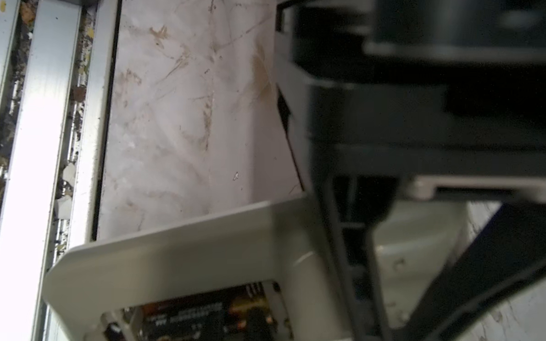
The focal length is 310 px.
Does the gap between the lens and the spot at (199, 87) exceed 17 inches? nope
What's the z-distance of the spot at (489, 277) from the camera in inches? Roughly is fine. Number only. 3
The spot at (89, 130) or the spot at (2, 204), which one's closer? spot at (2, 204)
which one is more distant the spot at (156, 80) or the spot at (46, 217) spot at (156, 80)
